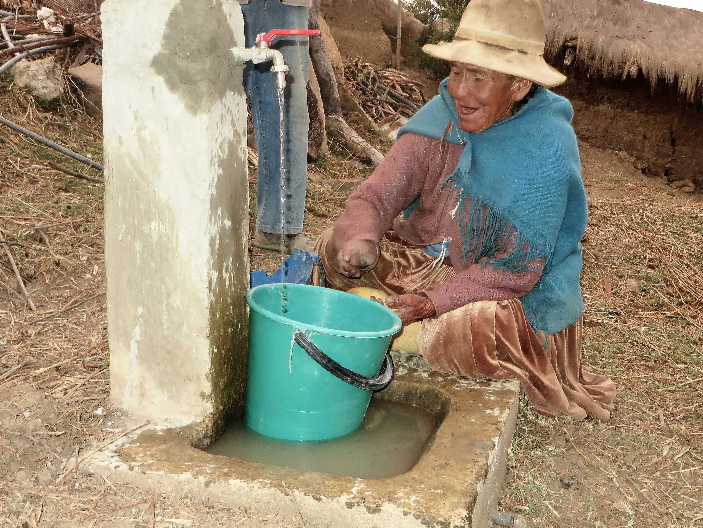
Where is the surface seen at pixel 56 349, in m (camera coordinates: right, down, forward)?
(-1.05, 0.30, 2.56)

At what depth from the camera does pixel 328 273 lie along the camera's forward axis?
113 inches

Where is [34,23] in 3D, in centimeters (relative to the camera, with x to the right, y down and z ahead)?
(-253, -192, 574)

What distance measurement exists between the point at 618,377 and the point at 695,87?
6.47m

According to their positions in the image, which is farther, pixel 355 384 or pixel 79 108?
pixel 79 108

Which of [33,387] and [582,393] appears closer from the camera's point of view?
[33,387]

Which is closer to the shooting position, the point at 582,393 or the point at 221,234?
the point at 221,234

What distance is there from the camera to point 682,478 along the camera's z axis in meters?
2.59

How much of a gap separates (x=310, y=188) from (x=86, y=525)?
381cm

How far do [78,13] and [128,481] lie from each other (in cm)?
546

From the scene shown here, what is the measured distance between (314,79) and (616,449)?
4.18 m

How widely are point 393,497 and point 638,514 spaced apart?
108 cm

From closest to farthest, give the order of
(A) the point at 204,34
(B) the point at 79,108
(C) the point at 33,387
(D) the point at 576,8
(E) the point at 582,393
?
(A) the point at 204,34 → (C) the point at 33,387 → (E) the point at 582,393 → (B) the point at 79,108 → (D) the point at 576,8

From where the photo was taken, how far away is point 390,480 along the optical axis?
1.86m

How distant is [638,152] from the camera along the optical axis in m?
9.46

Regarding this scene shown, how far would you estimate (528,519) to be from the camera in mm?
2311

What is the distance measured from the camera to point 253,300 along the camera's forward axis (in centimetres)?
215

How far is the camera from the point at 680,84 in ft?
27.6

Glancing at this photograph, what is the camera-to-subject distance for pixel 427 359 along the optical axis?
2.57 metres

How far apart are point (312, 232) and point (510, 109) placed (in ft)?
7.22

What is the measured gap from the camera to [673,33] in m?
8.54

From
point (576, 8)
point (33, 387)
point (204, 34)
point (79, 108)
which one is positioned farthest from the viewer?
point (576, 8)

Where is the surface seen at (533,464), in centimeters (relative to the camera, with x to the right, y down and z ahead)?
(64, 71, 255)
